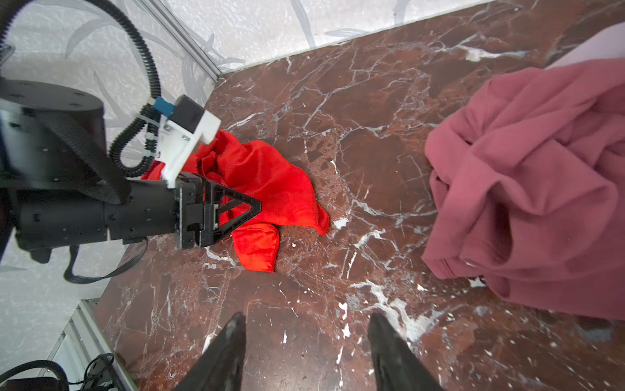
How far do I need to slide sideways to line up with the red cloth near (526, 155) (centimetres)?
right by 18.0 cm

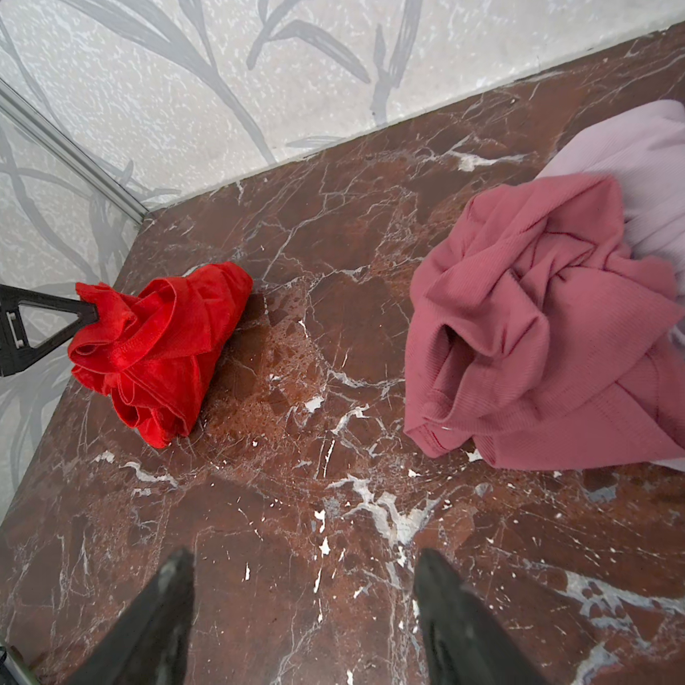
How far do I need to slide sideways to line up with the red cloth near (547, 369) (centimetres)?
right by 15.3 cm

